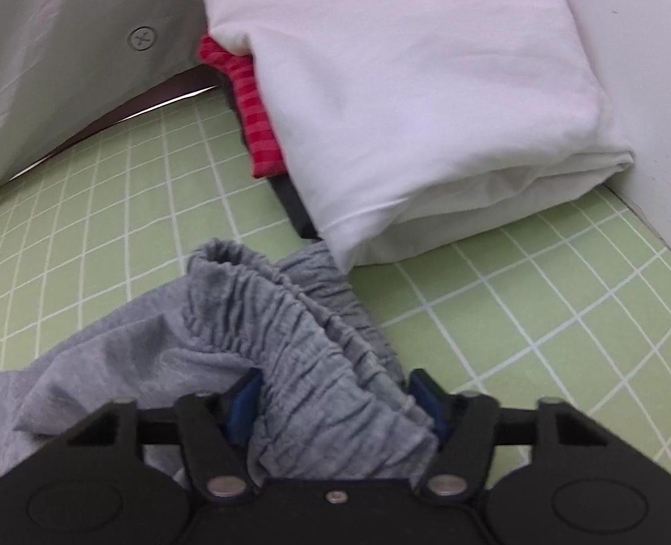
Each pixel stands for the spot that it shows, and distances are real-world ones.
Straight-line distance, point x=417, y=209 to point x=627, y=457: 120 millimetres.
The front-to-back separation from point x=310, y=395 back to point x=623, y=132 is 94 millimetres.
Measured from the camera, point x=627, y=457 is 50 millimetres away.
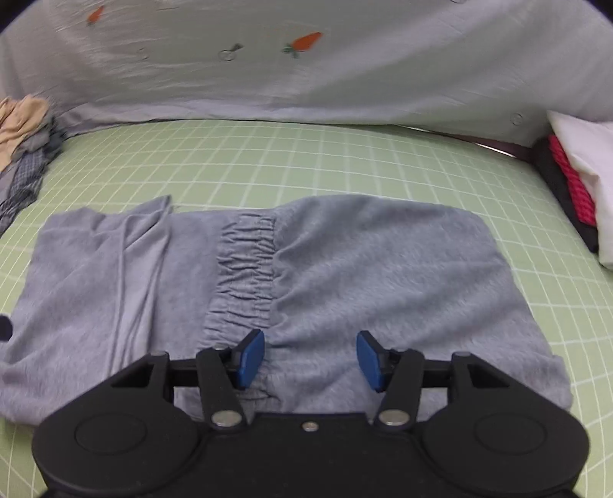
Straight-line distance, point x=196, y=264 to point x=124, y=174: 248 millimetres.
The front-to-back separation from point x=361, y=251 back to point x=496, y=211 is 111 millimetres.
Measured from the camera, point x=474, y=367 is 78 millimetres away.
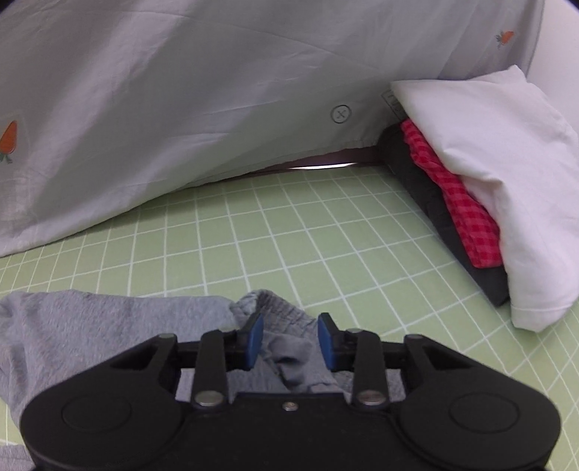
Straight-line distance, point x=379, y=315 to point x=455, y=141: 200 millimetres.
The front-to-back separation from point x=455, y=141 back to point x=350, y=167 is 162 millimetres.
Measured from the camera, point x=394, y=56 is 262 millimetres away.
